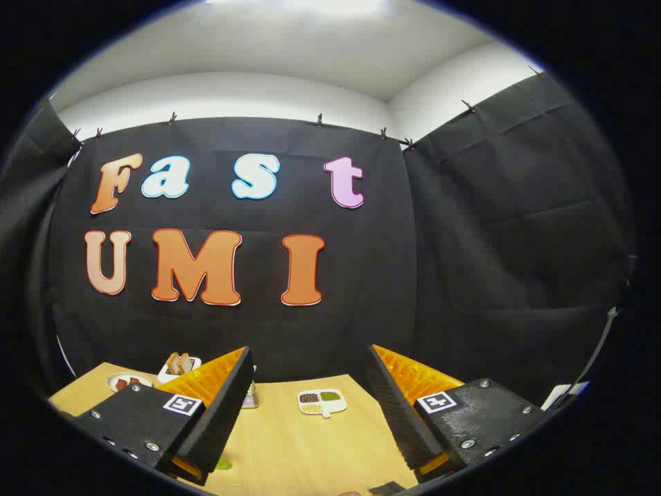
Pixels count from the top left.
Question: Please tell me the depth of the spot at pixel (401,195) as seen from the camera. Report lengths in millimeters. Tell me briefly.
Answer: Close to 1109 mm.

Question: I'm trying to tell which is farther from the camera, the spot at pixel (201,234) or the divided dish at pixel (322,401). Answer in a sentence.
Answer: That's the spot at pixel (201,234).

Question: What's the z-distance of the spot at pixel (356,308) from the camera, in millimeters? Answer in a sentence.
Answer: It's about 906 mm away.

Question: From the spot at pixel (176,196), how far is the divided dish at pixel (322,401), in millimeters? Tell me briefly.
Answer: Approximately 1052 mm.

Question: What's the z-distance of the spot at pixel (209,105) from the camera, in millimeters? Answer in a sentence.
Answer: The camera is 1061 mm from the spot at pixel (209,105).

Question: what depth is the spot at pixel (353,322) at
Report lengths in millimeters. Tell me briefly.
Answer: Somewhere near 893 mm.

